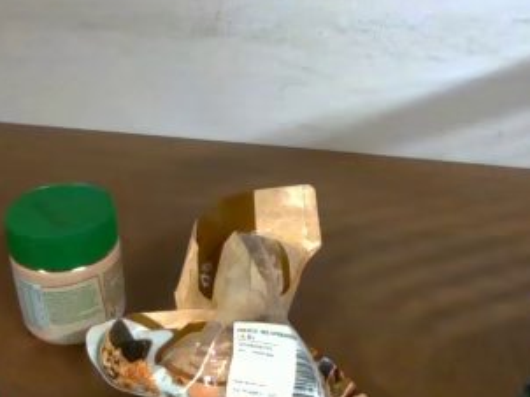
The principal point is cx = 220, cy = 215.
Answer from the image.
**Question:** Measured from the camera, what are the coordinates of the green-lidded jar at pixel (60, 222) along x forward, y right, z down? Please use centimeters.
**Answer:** [33.4, -9.3, 0.4]

